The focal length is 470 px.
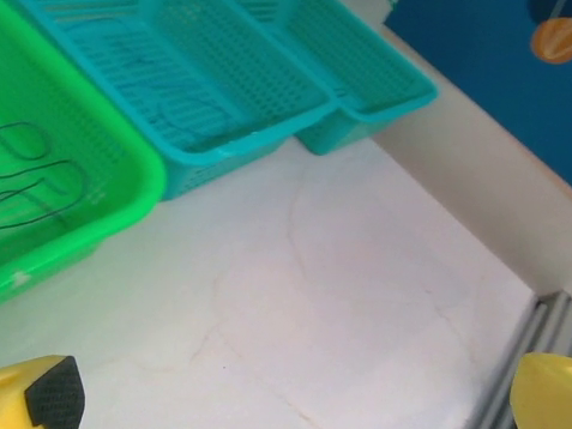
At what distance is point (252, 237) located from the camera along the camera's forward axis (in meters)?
0.507

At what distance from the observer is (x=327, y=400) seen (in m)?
0.423

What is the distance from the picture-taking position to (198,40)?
63.3cm

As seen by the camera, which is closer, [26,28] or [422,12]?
[26,28]

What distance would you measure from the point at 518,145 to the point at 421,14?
25.0 centimetres

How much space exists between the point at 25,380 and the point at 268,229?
44.6cm

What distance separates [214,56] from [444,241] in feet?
1.333

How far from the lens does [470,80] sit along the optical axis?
707 mm

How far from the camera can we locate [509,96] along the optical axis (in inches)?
26.78

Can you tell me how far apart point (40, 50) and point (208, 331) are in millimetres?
286

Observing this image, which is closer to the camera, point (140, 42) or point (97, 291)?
point (97, 291)

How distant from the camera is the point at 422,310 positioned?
55.2 cm

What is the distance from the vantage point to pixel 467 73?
707 millimetres

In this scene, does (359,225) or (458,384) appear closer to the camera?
(458,384)

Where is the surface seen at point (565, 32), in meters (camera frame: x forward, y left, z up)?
(0.613, -0.372, 0.241)

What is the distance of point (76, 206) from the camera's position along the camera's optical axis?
419mm

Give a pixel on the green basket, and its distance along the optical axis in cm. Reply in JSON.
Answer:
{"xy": [72, 246], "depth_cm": 30.2}

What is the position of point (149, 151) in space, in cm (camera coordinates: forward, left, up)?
(38.3, 11.1, 5.1)
